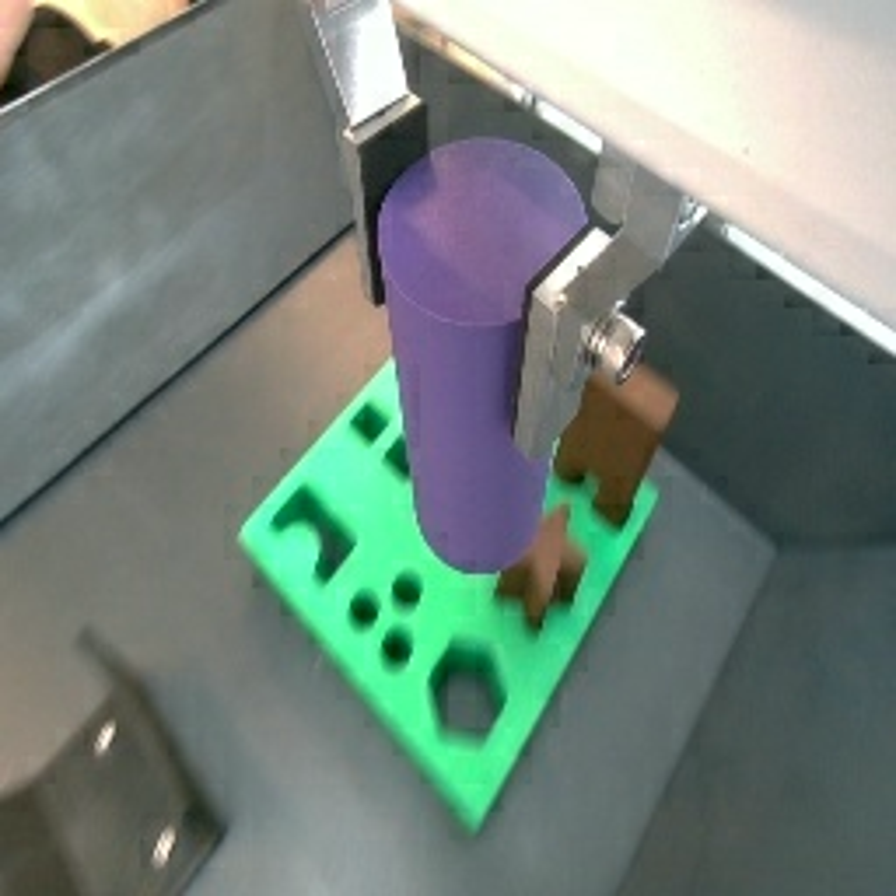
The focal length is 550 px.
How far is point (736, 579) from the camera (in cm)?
44.8
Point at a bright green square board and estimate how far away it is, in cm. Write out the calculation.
Pixel: (418, 631)
Opposite edges: (269, 497), (569, 661)
Size in pixels = √((569 - 269)² + (661 - 497)²) = 342 px
Real size ≈ 23.9 cm
Distance = focal length · real size / size in pixels = 550 · 23.9 / 342 = 38.4 cm
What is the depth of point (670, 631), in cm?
42.9
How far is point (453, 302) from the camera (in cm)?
11.8
